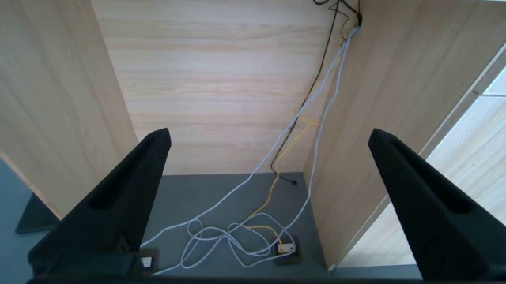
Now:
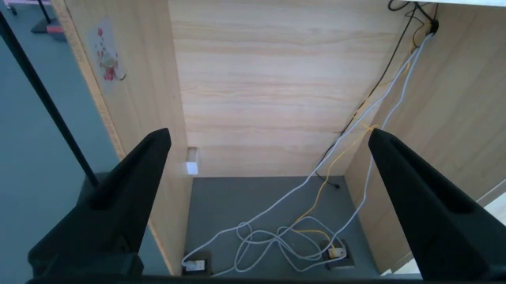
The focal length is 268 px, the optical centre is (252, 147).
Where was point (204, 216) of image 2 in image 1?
[156, 212]
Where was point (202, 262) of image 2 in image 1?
[148, 259]
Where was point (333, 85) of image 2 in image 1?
[272, 80]
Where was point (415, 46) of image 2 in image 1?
[343, 40]
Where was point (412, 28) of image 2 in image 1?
[339, 21]
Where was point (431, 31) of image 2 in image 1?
[358, 24]
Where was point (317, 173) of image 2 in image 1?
[273, 170]
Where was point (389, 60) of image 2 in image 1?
[324, 54]
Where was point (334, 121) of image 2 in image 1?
[281, 117]
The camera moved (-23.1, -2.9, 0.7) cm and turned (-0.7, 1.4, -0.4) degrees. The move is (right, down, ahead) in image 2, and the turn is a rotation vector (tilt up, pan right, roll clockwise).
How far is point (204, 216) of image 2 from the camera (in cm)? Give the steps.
Match in image 1: (156, 212)
Lens distortion: small
With the camera's turn undone = (156, 212) rotated by (0.7, -1.4, 0.4) degrees = (148, 208)
Parallax in x = 148 - 204 = -56 px
Pixels from centre = 148 - 252 = -104 px
Depth = (focal length * move right - pixels from centre * move ahead) / parallax = (268 * (-23.1) - (-104) * 0.7) / (-56) = (-6190.8 - (-72.8)) / (-56) = -6118 / (-56) = 109.2 cm
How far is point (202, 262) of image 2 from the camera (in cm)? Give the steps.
Match in image 1: (148, 259)
Lens distortion: small
With the camera's turn undone = (148, 259) rotated by (0.7, -1.4, 0.4) degrees = (140, 256)
Parallax in x = 140 - 202 = -62 px
Pixels from centre = 140 - 252 = -112 px
Depth = (focal length * move right - pixels from centre * move ahead) / parallax = (268 * (-23.1) - (-112) * 0.7) / (-62) = (-6190.8 - (-78.4)) / (-62) = -6112.4 / (-62) = 98.6 cm
